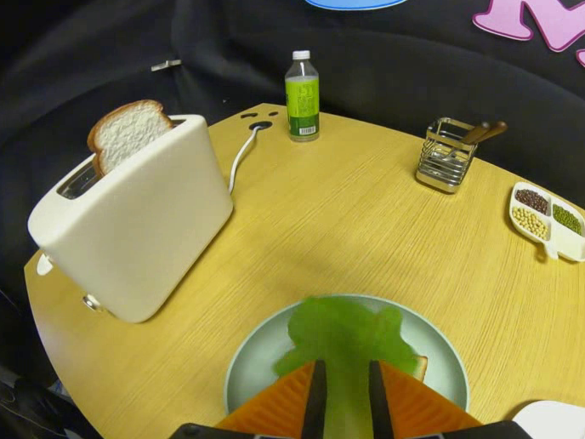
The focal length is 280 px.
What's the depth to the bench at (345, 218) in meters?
~0.376 m
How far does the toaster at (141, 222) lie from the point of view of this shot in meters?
~0.243 m
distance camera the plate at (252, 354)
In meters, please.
~0.209 m
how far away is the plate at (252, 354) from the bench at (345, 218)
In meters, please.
~0.239 m
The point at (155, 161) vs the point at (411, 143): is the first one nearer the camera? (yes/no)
yes
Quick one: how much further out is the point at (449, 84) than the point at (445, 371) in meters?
~0.282 m
